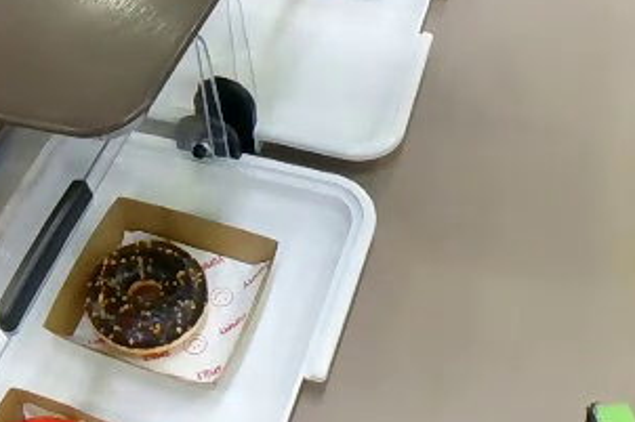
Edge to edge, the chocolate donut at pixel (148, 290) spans 9 centimeters.
